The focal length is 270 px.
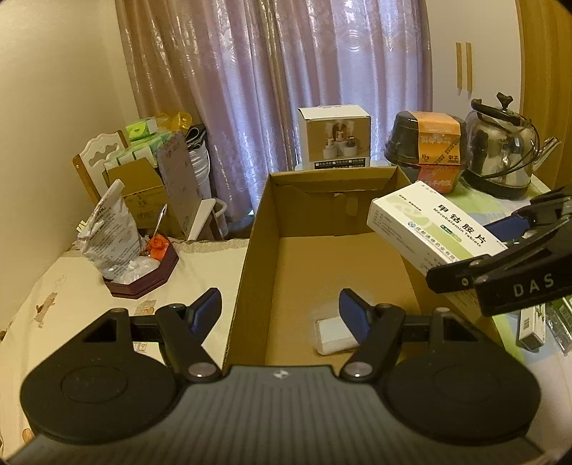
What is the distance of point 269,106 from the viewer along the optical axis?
1.362 metres

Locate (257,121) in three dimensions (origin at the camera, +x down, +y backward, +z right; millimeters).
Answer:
(-615, -1431, -130)

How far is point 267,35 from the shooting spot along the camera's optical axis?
1.130m

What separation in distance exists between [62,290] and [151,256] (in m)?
0.493

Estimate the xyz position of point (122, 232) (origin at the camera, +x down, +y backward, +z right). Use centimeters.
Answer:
(1.3, -84.3, -57.3)

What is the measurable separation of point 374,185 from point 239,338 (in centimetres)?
31.1

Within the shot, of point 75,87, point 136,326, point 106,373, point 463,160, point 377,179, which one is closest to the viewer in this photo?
point 106,373

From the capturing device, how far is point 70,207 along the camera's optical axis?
1110 millimetres

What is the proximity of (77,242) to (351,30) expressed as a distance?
6.111 feet

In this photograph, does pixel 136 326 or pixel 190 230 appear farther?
pixel 190 230

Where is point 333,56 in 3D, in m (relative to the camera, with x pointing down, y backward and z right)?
(-0.942, -1.216, 0.287)

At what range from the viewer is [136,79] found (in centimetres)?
131.8

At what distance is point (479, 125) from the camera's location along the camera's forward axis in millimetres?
462

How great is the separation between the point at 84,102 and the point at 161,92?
0.509 m

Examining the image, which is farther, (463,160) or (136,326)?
(463,160)

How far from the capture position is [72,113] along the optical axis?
1044 mm

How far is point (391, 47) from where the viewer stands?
1.118 metres

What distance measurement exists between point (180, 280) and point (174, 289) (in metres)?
0.037

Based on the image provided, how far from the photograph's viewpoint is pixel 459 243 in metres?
0.161

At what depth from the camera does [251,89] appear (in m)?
1.324

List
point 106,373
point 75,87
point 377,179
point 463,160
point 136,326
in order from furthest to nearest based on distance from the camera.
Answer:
point 75,87, point 463,160, point 377,179, point 136,326, point 106,373

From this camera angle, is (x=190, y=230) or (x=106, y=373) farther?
(x=190, y=230)

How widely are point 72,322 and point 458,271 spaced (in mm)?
1055
